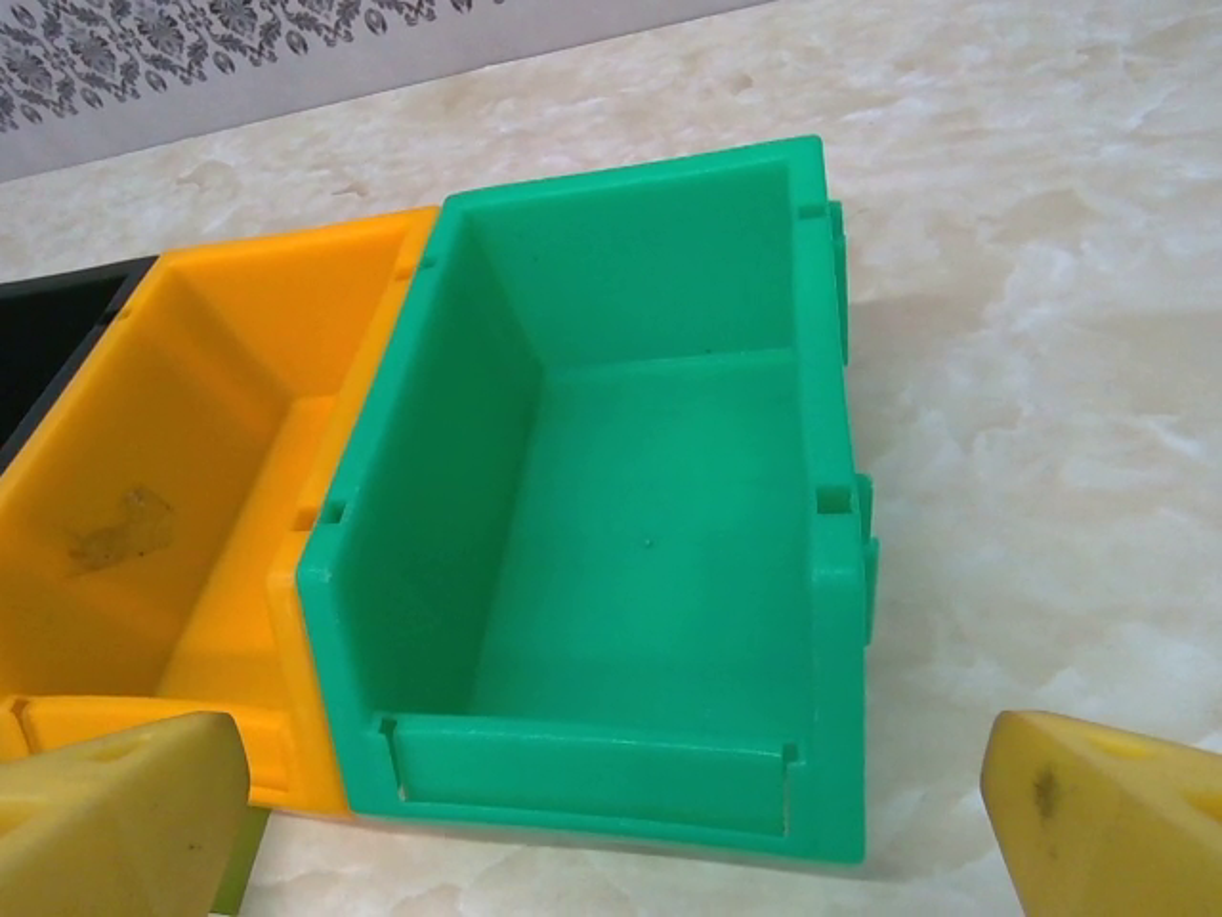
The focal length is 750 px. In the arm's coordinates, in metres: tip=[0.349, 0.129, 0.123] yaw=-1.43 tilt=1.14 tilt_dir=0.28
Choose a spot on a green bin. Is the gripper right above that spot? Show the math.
Green bin: pixel (592, 776)
Going straight down, the gripper lands at: (751, 893)
Gap right in the image ~ -0.027 m
Gap up in the image ~ 0.018 m
Image right, in the arm's axes = (cos(yaw), sin(yaw)) = (cos(-1.43), sin(-1.43)) = (0.140, -0.990)
Image up, in the arm's axes = (-sin(yaw), cos(yaw)) = (0.990, 0.140)
Move = gap right * image right + gap up * image up = -0.027 * (0.140, -0.990) + 0.018 * (0.990, 0.140) = (0.014, 0.029) m
Target = tip + move = (0.349, 0.129) + (0.014, 0.029) = (0.363, 0.158) m
Length of the move = sqrt(0.014**2 + 0.029**2) = 0.032 m
Lined up (within 0.02 m)? 0.032 >= 0.02, so no
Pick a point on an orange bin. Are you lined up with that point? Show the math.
Orange bin: pixel (210, 476)
Going straight down, the gripper lands at: (751, 893)
Gap right in the image ~ -0.186 m
Gap up in the image ~ 0.146 m
Image right, in the arm's axes = (cos(yaw), sin(yaw)) = (cos(-1.43), sin(-1.43)) = (0.140, -0.990)
Image up, in the arm's axes = (-sin(yaw), cos(yaw)) = (0.990, 0.140)
Move = gap right * image right + gap up * image up = -0.186 * (0.140, -0.990) + 0.146 * (0.990, 0.140) = (0.118, 0.205) m
Target = tip + move = (0.349, 0.129) + (0.118, 0.205) = (0.467, 0.334) m
Length of the move = sqrt(0.118**2 + 0.205**2) = 0.237 m
Lined up (within 0.02 m)? 0.237 >= 0.02, so no
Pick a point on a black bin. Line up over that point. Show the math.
Black bin: pixel (50, 344)
Going straight down, the gripper lands at: (751, 893)
Gap right in the image ~ -0.271 m
Gap up in the image ~ 0.214 m
Image right, in the arm's axes = (cos(yaw), sin(yaw)) = (cos(-1.43), sin(-1.43)) = (0.140, -0.990)
Image up, in the arm's axes = (-sin(yaw), cos(yaw)) = (0.990, 0.140)
Move = gap right * image right + gap up * image up = -0.271 * (0.140, -0.990) + 0.214 * (0.990, 0.140) = (0.174, 0.298) m
Target = tip + move = (0.349, 0.129) + (0.174, 0.298) = (0.523, 0.427) m
Length of the move = sqrt(0.174**2 + 0.298**2) = 0.345 m
Lined up before moving (within 0.02 m)? 0.345 >= 0.02, so no
